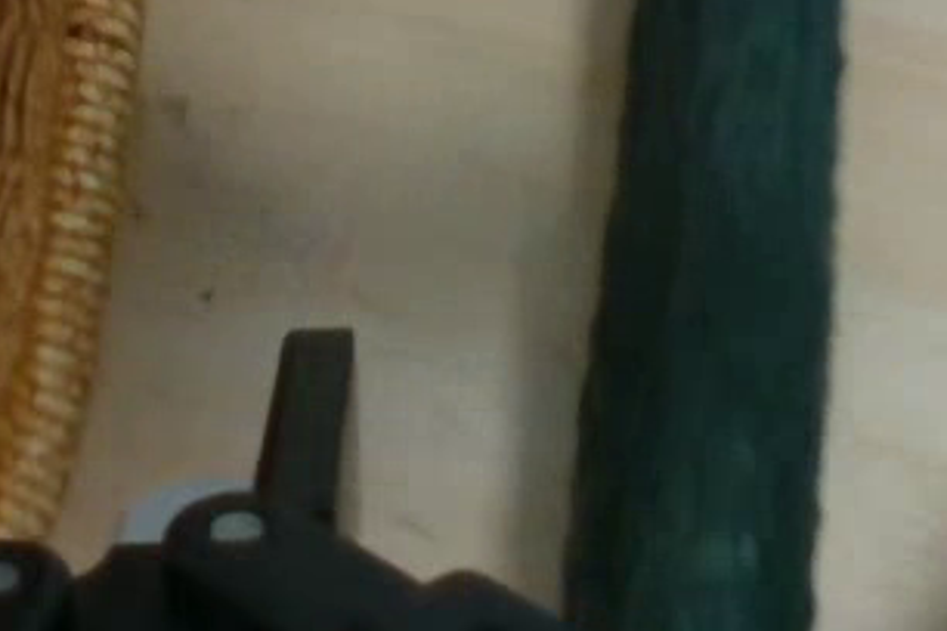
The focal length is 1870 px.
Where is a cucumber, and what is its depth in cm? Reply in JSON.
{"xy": [710, 347], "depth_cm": 28.6}
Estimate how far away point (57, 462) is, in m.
0.23
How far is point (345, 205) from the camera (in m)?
0.32
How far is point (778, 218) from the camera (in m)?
0.29
